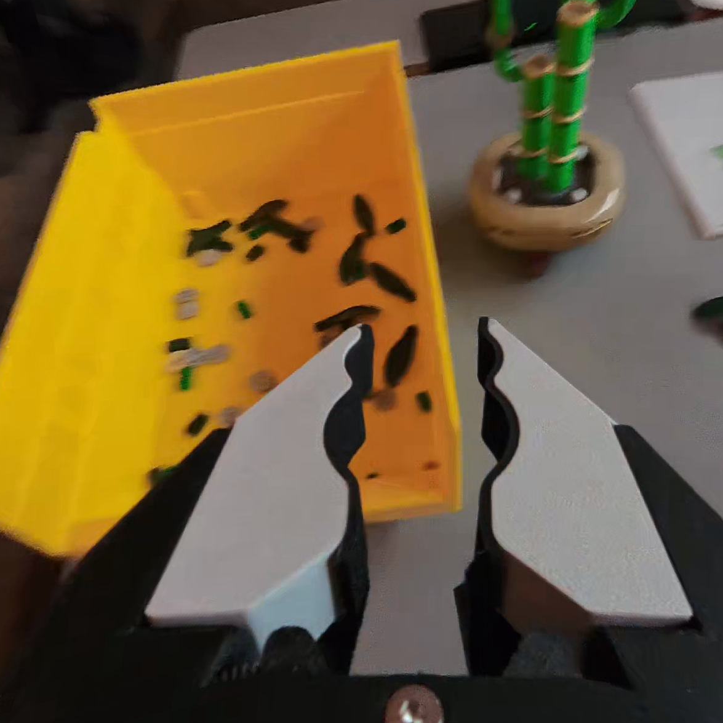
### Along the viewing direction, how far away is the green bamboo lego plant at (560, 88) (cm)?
Roughly 24.4 cm

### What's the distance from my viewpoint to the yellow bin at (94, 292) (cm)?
Roughly 32.7 cm

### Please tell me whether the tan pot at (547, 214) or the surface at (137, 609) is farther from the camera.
The tan pot at (547, 214)

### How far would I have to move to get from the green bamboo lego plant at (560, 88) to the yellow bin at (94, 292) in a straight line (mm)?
Roughly 290 mm

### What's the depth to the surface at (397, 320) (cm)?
Roughly 34.1 cm

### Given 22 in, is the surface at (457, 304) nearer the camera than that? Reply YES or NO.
YES

